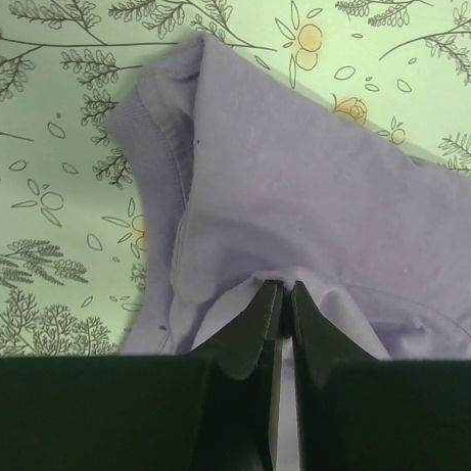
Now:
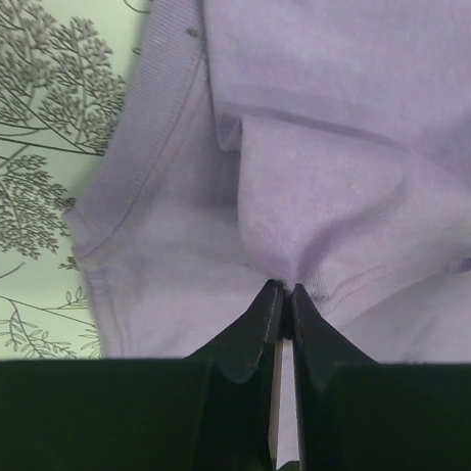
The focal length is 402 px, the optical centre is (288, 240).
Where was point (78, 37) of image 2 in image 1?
[89, 326]
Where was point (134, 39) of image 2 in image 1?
[125, 324]
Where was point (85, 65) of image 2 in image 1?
[91, 339]
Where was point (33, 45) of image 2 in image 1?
[60, 332]
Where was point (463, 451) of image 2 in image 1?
on the gripper
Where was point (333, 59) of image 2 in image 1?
hidden
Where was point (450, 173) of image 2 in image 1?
hidden
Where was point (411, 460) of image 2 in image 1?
on the gripper
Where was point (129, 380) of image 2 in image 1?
on the gripper
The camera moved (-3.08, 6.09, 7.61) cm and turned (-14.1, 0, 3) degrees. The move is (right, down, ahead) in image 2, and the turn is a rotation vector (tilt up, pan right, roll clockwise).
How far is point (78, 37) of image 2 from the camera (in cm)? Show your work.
In image 1: (89, 326)
Lens distortion: small
With the camera's turn undone = (89, 326) rotated by (14.1, 0, -3) degrees = (96, 236)
Shift in y = 236 - 37 = 199 px
Pixels from centre = 236 - 240 = -4 px
Depth = (focal length * move down - pixels from centre * move ahead) / shift = (402 * 6.09 - (-4) * 7.61) / 199 = (2448.18 - (-30.44)) / 199 = 2478.62 / 199 = 12.5 cm
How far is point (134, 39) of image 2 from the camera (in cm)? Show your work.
In image 1: (125, 324)
Lens distortion: small
With the camera's turn undone = (125, 324) rotated by (14.1, 0, -3) degrees = (131, 232)
Shift in y = 232 - 39 = 193 px
Pixels from centre = 232 - 240 = -8 px
Depth = (focal length * move down - pixels from centre * move ahead) / shift = (402 * 6.09 - (-8) * 7.61) / 193 = (2448.18 - (-60.88)) / 193 = 2509.06 / 193 = 13.0 cm
